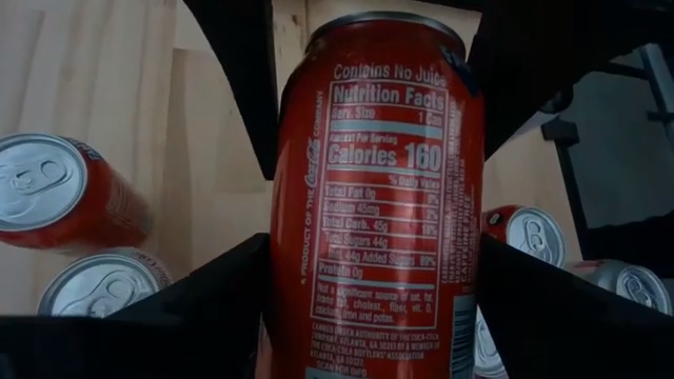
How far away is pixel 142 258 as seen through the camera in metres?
0.18

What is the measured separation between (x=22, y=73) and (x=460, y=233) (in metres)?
0.39

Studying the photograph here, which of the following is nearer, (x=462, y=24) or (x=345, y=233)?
(x=345, y=233)

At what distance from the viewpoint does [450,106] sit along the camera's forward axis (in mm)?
83

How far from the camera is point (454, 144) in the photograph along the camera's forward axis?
0.08 m

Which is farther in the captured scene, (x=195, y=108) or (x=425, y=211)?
(x=195, y=108)

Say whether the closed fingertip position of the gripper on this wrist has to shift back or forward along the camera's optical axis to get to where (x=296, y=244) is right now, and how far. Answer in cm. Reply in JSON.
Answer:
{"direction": "back", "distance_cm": 2.8}

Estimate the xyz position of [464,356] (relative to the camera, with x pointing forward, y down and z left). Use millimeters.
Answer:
(81, 39, -30)

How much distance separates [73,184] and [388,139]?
18.3 centimetres

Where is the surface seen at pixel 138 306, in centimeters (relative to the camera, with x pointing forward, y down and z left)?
(6.1, 2.1, 3.6)

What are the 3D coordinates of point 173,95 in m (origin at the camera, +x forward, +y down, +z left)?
(0.324, -0.093, 0.159)

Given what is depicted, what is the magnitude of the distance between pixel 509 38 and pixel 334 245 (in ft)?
0.23

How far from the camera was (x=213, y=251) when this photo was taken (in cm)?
29.8

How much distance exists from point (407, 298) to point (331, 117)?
0.147 ft

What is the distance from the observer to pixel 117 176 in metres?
0.23

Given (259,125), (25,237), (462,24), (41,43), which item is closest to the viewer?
(259,125)

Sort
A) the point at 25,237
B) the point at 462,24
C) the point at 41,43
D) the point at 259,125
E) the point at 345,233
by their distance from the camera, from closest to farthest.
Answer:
the point at 345,233, the point at 259,125, the point at 25,237, the point at 41,43, the point at 462,24

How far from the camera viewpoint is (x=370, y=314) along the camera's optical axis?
73mm

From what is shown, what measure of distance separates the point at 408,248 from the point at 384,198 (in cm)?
1.2

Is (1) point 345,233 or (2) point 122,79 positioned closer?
(1) point 345,233

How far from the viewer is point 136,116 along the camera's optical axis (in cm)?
31.0

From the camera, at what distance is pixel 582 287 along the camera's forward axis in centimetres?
6.9

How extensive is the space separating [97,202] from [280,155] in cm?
15.6

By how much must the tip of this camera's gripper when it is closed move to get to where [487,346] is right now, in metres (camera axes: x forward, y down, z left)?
(0.105, 0.079, -0.084)

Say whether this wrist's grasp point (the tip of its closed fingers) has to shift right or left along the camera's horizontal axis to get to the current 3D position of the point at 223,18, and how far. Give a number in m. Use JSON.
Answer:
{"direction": "left", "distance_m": 0.036}

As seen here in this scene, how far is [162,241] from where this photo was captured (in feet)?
0.95

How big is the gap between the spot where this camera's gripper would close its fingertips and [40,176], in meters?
0.18
